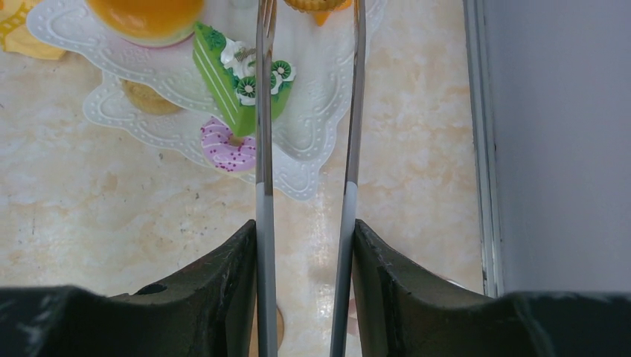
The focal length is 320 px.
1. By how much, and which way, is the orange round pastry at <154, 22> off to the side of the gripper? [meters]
left: 0.092 m
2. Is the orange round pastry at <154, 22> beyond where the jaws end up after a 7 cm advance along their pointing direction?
yes
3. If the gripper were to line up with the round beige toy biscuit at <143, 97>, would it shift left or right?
left
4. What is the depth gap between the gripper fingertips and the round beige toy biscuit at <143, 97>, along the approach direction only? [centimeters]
17.7 cm
